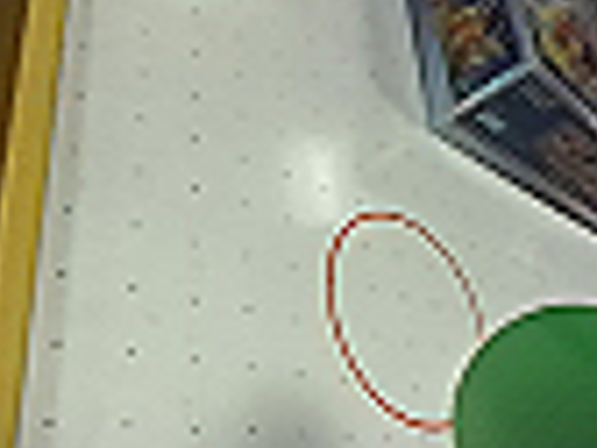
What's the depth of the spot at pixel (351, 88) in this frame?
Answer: As far as I can tell, the spot at pixel (351, 88) is 39.2 centimetres from the camera.
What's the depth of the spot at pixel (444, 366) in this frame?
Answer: As far as I can tell, the spot at pixel (444, 366) is 33.6 centimetres from the camera.
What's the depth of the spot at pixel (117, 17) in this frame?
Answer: As far as I can tell, the spot at pixel (117, 17) is 30.2 centimetres from the camera.
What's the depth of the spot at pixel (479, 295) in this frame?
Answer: As far as I can tell, the spot at pixel (479, 295) is 38.5 centimetres from the camera.
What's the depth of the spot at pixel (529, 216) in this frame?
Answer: As far as I can tell, the spot at pixel (529, 216) is 46.7 centimetres from the camera.
